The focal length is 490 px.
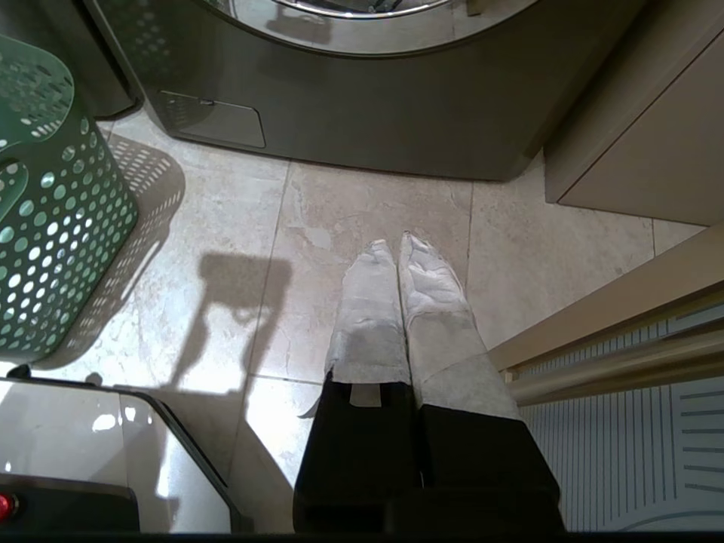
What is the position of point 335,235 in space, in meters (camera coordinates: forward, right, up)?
(0.832, -0.046, 0.061)

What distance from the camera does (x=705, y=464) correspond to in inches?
12.16

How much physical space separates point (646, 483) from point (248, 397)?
0.543m

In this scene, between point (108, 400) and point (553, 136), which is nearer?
point (108, 400)

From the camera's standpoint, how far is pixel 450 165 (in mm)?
809

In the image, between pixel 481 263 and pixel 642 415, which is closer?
pixel 642 415

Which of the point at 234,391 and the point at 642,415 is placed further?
the point at 234,391

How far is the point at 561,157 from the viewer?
81.4 centimetres

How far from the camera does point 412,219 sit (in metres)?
0.847

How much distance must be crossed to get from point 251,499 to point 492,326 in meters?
0.453

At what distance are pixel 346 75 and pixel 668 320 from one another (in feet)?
1.537

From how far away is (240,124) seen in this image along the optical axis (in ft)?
2.556

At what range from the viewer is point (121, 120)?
2.900 ft

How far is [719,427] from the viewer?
0.985ft

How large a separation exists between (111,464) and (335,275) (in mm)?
433

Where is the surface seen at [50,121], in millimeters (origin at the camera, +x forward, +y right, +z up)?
(709, -461, 221)

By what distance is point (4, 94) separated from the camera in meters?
0.678

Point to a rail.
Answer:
(675,349)
